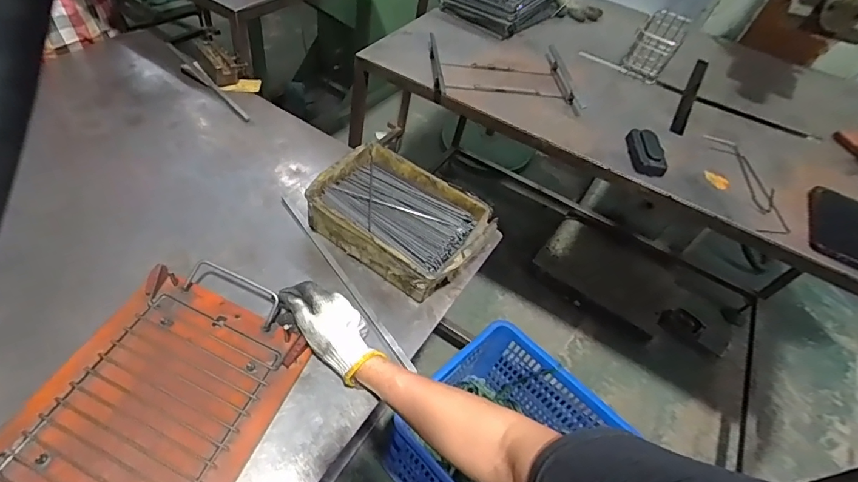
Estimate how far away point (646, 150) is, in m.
0.755
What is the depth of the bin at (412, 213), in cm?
69.7
